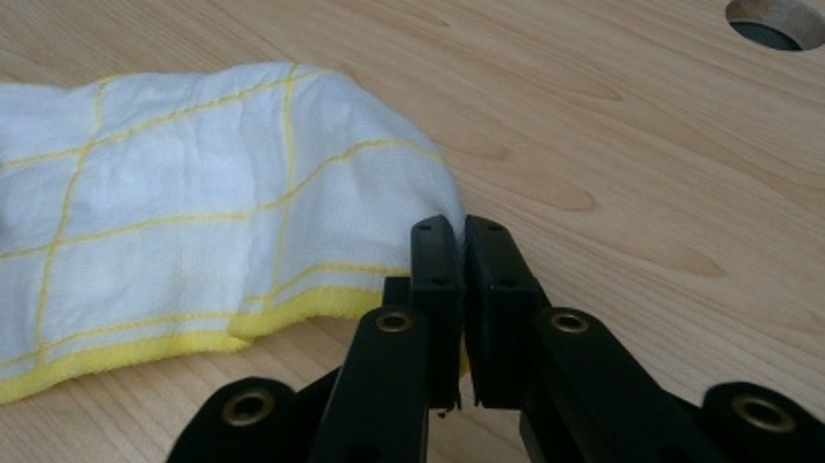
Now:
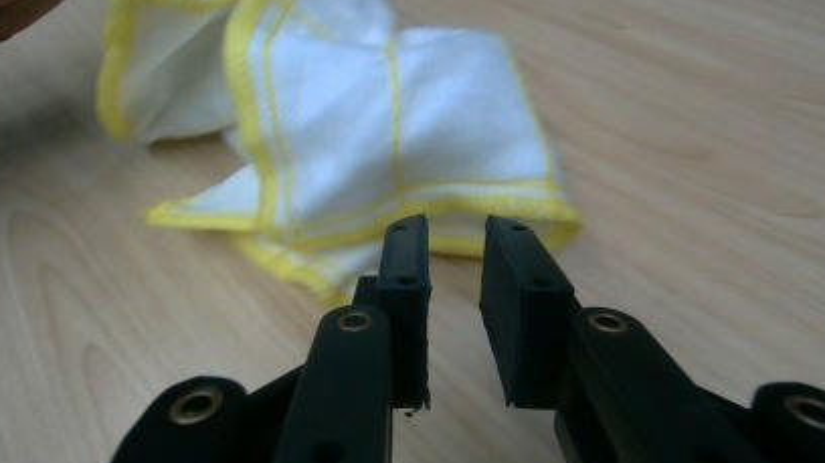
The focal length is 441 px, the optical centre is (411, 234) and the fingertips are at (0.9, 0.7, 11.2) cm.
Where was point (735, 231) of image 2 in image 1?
[520, 229]
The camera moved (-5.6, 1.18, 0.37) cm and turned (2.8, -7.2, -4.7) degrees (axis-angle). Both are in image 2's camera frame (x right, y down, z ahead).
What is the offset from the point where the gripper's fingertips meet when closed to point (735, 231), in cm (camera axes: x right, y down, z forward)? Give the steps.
Same point in image 1: (520, 229)
Lens distortion: small
With the camera's turn undone = (520, 229) rotated by (-2.8, 7.2, 4.7) degrees = (580, 262)
Parallax in x = 580 - 735 = -155 px
Pixels from centre = 580 - 411 = 169 px
Depth = (focal length · move right - pixels from centre · move ahead) / parallax = (441 · (-5.6) - 169 · 0.37) / (-155) = (-2469.6 - 62.53) / (-155) = -2532.13 / (-155) = 16.3 cm
Right of the camera = (x - centre x) · depth / focal length = (735 - 411) · 16.3 / 441 = 12.0 cm
Down from the camera = (y - centre y) · depth / focal length = (231 - 234) · 16.3 / 441 = -0.1 cm
Offset = (right, down, depth) - fingertips = (12.0, -0.1, 16.3) - (0.9, 0.7, 11.2) = (11.1, -0.8, 5.1) cm
Between the fingers? no
